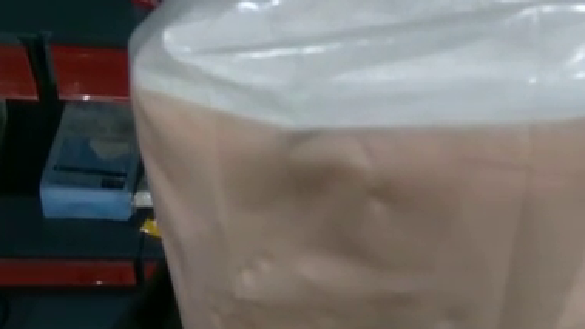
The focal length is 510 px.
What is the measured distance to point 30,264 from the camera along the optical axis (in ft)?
2.414

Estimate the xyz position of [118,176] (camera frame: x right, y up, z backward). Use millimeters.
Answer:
(-242, -19, -752)

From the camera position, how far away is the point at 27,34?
1.246ft

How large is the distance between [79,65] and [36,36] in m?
0.033

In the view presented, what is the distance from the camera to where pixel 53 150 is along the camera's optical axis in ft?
2.490

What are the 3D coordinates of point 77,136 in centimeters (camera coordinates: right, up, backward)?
(-30.5, 3.8, -77.9)

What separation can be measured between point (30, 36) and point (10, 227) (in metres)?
0.459

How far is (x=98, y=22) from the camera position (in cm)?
39.0

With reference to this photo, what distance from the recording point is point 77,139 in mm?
776

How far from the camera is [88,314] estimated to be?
41.44 inches

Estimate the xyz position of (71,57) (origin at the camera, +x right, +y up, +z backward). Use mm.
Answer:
(-152, 73, -381)

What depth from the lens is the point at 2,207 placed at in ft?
2.500

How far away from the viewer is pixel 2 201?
2.512ft

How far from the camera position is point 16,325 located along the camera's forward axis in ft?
3.423
